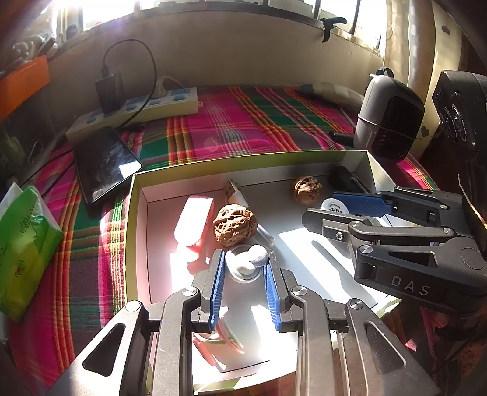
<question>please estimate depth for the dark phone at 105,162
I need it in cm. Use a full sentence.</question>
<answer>Seen from the camera, the dark phone at 105,162 lies at a depth of 17.4 cm.</answer>
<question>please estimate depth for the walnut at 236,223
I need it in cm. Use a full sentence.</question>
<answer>Seen from the camera, the walnut at 236,223 lies at a depth of 11.5 cm.</answer>
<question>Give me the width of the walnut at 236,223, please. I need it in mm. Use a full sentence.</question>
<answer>The width of the walnut at 236,223 is 28 mm.</answer>
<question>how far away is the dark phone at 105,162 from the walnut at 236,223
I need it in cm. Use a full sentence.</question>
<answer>From the walnut at 236,223 to the dark phone at 105,162 it is 18.0 cm.</answer>
